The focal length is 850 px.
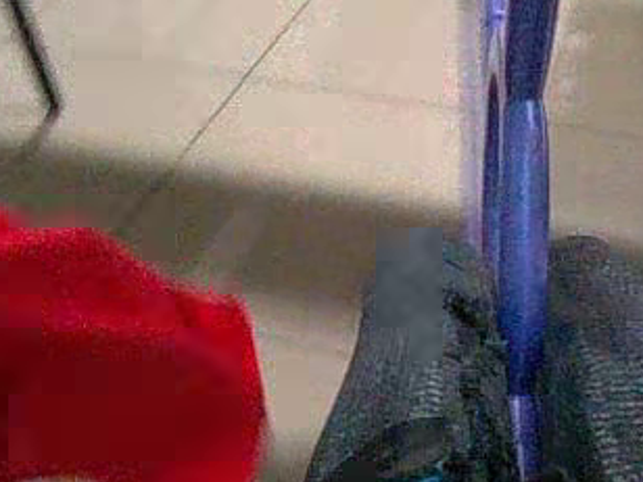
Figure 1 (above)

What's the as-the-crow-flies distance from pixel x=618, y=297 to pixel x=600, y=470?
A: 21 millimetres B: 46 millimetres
A: 21 millimetres
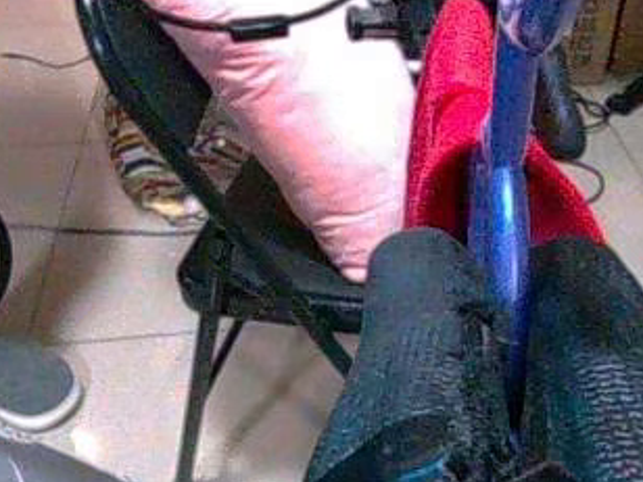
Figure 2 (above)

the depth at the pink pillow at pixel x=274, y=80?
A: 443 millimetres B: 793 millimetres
B: 793 millimetres
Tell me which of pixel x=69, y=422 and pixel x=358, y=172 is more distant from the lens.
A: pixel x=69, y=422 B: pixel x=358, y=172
A: pixel x=69, y=422
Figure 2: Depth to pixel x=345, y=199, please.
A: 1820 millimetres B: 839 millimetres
B: 839 millimetres
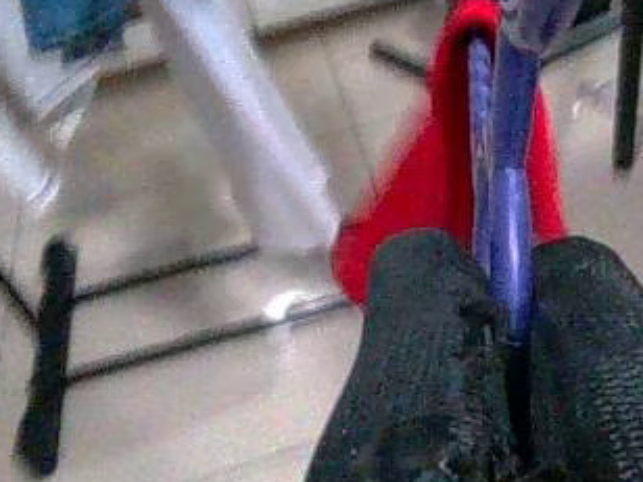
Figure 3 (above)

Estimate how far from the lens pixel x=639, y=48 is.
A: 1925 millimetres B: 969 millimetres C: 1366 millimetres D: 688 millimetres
B: 969 millimetres
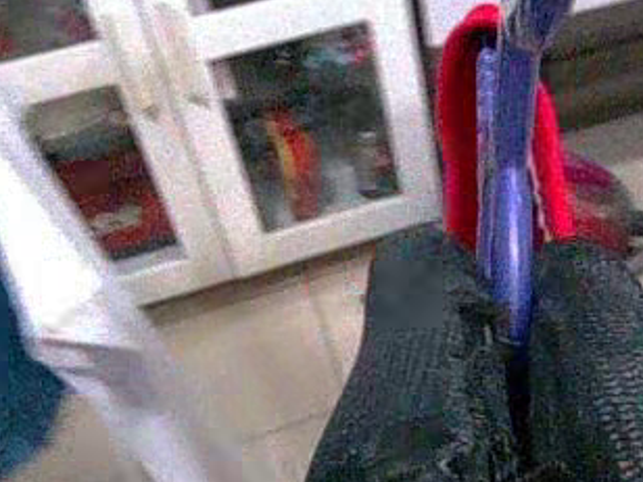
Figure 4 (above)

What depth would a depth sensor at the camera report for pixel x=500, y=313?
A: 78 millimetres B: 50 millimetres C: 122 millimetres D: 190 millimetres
A: 78 millimetres
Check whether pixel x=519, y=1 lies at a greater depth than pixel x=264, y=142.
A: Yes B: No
B: No
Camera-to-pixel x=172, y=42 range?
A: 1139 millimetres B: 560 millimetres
A: 1139 millimetres
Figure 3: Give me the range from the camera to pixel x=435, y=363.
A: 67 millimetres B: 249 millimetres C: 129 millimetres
A: 67 millimetres
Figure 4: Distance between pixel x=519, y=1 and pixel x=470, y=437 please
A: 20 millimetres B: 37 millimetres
B: 37 millimetres
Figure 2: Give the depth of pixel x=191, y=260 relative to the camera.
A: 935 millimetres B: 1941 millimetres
A: 935 millimetres
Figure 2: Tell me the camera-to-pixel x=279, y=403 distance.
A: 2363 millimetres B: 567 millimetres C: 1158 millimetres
C: 1158 millimetres
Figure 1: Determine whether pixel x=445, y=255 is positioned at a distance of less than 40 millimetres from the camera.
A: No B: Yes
A: No
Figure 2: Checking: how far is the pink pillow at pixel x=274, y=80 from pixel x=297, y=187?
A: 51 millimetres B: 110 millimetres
B: 110 millimetres
